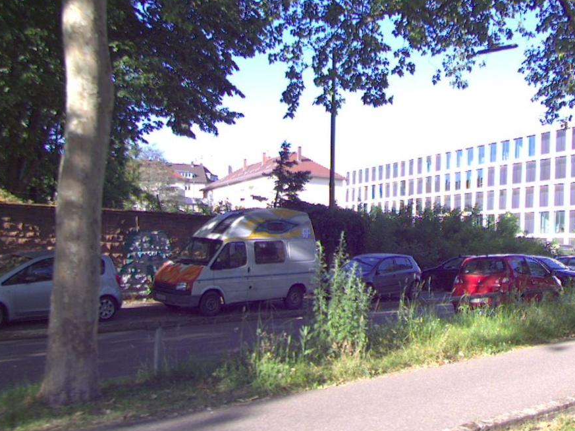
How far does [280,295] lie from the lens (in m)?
17.6

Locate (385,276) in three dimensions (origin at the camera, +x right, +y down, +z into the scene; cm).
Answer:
(310, 184, 2040)

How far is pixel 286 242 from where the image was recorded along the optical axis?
17660 mm

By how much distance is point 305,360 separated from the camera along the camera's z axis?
696 cm

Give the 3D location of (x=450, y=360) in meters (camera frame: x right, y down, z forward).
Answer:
(1.96, 1.67, 7.67)

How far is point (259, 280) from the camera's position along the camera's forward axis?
17.0 m

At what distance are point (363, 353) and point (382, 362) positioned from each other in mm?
349

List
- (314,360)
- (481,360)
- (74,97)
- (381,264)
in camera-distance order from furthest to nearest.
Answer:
(381,264) > (481,360) > (314,360) > (74,97)

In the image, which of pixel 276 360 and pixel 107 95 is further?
pixel 276 360

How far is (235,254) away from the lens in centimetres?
1727

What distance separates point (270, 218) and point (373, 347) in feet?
32.9

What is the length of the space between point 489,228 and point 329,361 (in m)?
39.3

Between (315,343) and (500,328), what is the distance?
336cm

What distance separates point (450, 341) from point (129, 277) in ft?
39.6

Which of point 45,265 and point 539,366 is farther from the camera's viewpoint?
point 45,265

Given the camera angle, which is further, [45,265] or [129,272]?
[129,272]

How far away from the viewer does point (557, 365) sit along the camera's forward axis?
7132 millimetres

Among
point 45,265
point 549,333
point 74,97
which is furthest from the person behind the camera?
point 45,265

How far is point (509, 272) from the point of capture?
14729mm

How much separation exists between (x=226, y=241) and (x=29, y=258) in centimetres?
535

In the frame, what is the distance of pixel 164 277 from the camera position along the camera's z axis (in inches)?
637

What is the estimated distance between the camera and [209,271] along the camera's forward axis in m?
16.1

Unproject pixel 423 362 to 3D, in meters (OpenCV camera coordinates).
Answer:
(1.59, 1.64, 7.43)
